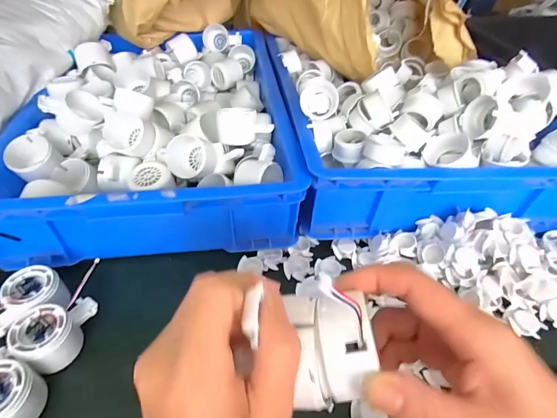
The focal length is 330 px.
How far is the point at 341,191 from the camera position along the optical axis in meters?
0.42

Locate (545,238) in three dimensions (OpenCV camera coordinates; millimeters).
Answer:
(382, 43, 494)

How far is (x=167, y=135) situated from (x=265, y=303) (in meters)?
0.41

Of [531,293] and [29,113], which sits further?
[29,113]

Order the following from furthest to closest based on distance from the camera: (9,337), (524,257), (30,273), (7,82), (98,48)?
(98,48) → (7,82) → (524,257) → (30,273) → (9,337)

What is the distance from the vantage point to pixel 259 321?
15.5 centimetres

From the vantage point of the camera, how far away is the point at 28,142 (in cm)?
45.9

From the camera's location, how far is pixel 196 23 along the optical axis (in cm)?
75.9

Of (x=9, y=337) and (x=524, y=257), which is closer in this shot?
(x=9, y=337)

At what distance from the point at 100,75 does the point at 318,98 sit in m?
0.39

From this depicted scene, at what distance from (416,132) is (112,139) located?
1.380ft

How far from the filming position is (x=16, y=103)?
51.1 cm

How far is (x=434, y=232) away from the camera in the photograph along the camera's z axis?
1.568 feet

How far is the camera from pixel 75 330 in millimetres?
365

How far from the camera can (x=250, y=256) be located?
46.5cm

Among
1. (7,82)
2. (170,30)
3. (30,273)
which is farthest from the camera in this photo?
(170,30)

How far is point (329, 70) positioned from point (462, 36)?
0.22m

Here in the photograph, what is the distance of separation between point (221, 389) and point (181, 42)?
72.8cm

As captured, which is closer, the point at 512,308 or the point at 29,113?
the point at 512,308

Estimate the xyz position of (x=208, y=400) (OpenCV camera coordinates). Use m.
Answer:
(-0.028, 0.076, 0.132)

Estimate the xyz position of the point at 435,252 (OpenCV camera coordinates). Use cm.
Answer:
(20.4, 5.7, 44.6)

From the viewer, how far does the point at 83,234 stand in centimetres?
41.7

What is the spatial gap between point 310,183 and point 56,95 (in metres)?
0.47
